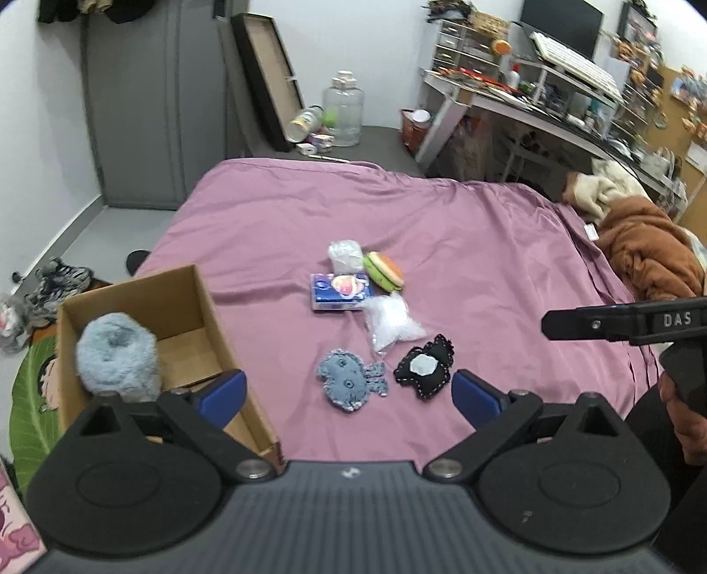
1. Where in the image do you see a fluffy grey-blue plush, and how far from the camera (in inches)?
116,356, 9.3 inches
2. Give a pixel on a pink bedsheet, and its distance along the optical axis in inches.
464,247, 21.0 inches
3. The blue felt fish: less than 10 inches from camera?
no
4. What depth would a depth sensor at the camera report for the cardboard box @ 177,300? Tell me briefly.
The cardboard box @ 177,300 appears at a camera distance of 12.3 inches.
